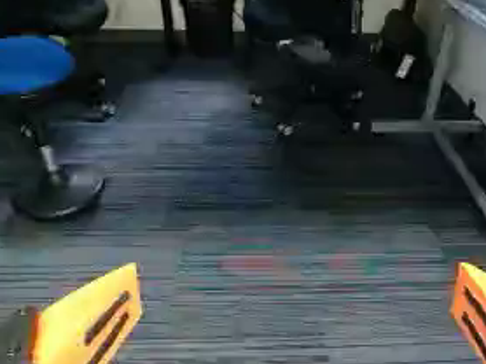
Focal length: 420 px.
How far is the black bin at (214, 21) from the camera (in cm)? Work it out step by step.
Physical size ≈ 30.2 cm
Edge pixels: (186, 21), (231, 21)
Size in pixels = 231 − 186 = 45 px
Depth = focal length × physical size / size in pixels = 420 × 30.2 / 45 = 281.9 cm
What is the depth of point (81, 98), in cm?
220.4
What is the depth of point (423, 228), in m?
1.532
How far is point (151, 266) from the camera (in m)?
1.341
